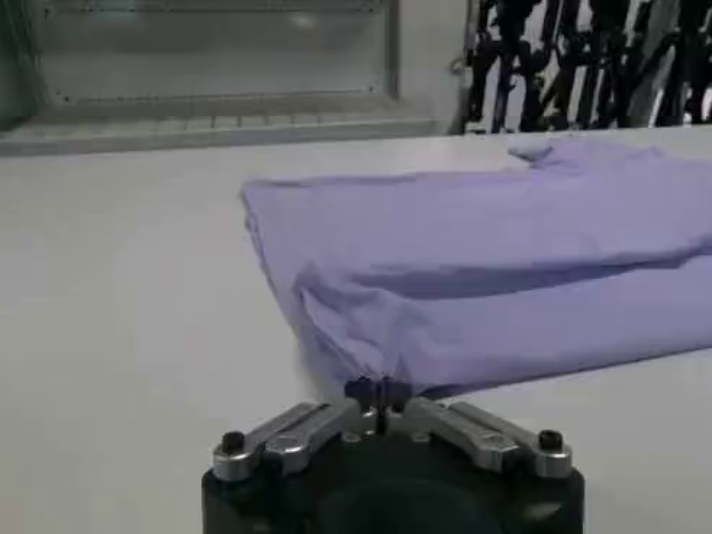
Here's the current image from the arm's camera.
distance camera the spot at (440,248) Depth: 0.368 meters.
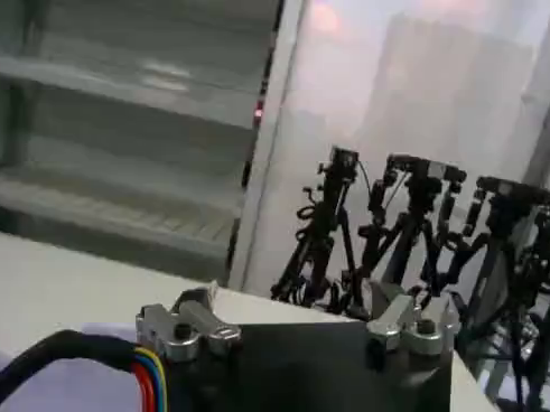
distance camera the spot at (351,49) Depth: 1.418 meters.
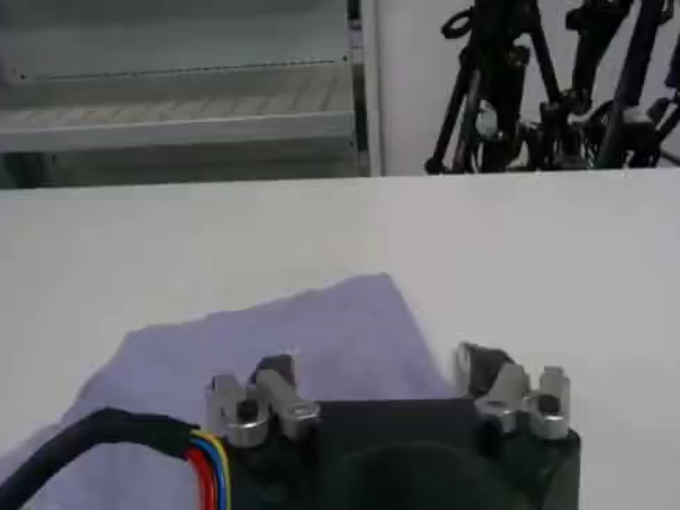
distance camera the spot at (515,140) Depth: 0.786 meters.
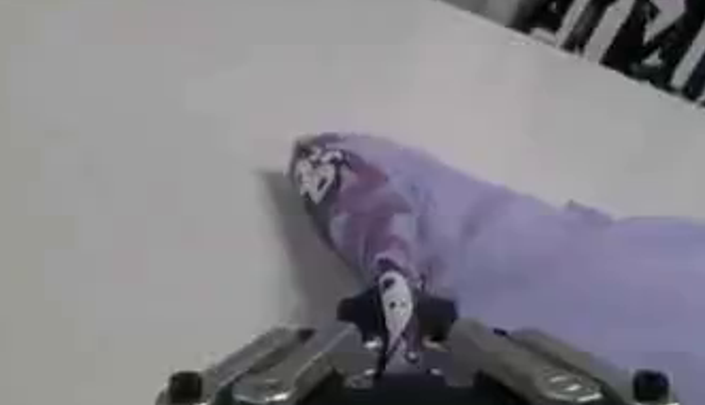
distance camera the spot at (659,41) Depth: 1.218 meters.
